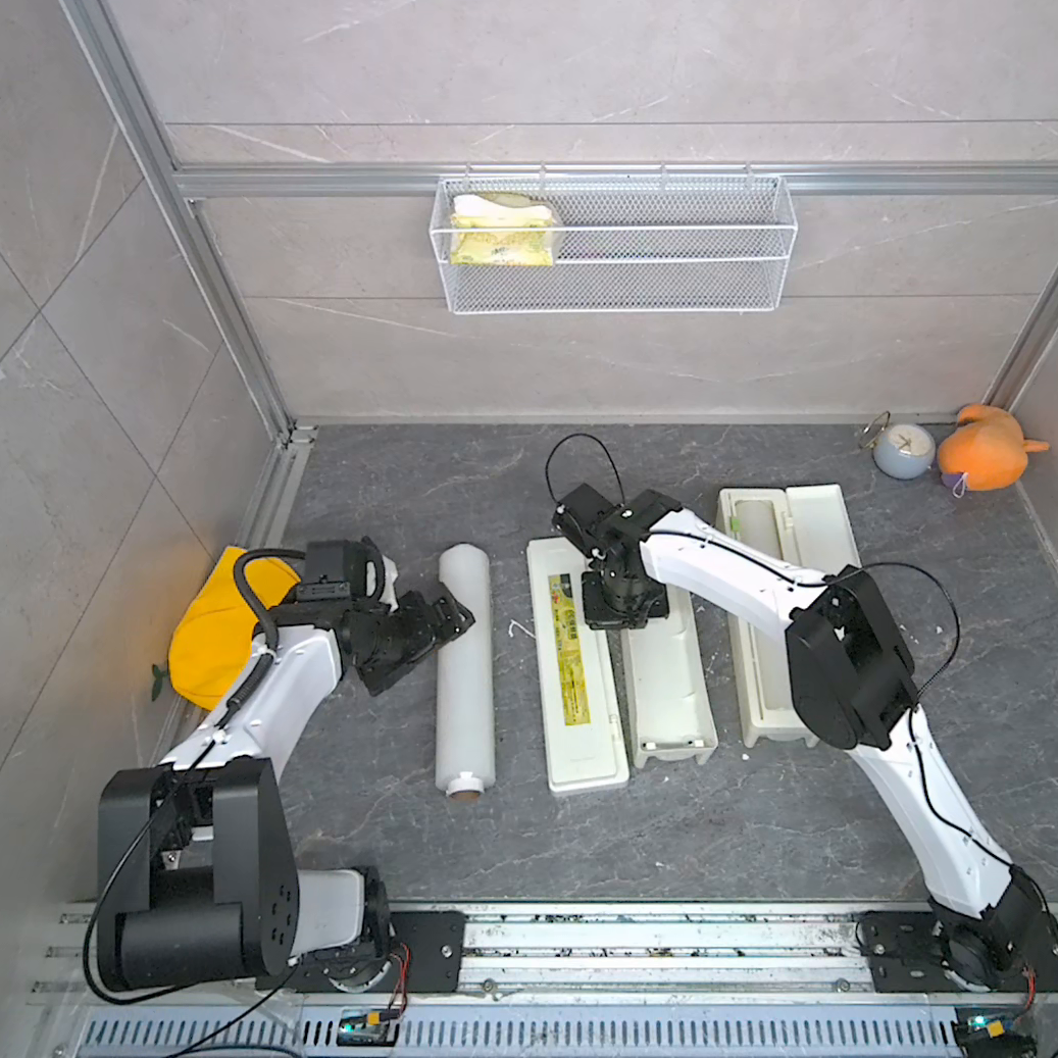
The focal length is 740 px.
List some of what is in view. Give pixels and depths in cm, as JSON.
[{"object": "aluminium front rail", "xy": [517, 953], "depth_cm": 76.3}, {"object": "white wire mesh basket", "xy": [543, 243], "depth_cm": 88.4}, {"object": "yellow packet in basket", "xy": [487, 229], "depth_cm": 88.5}, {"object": "orange plush toy", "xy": [988, 445], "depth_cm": 109.3}]
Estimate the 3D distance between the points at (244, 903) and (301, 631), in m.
0.229
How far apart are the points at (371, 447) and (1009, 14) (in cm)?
101.2
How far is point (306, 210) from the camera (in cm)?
98.5
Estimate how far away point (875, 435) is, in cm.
117.0
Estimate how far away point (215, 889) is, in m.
0.424
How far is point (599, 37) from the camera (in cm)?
82.0
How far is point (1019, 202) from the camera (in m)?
0.974
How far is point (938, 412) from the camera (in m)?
1.260
